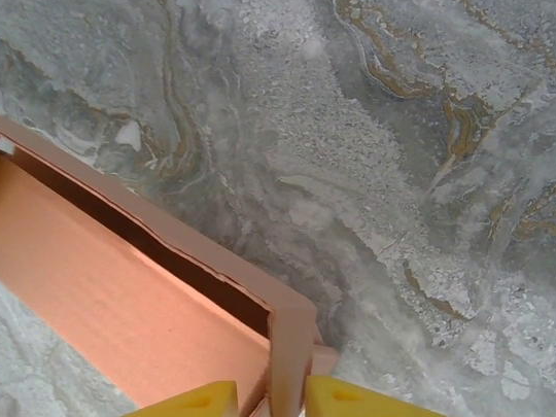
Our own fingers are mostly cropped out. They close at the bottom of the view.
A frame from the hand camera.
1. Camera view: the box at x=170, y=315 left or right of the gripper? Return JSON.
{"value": "left"}
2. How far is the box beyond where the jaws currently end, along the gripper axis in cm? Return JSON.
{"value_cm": 3.6}
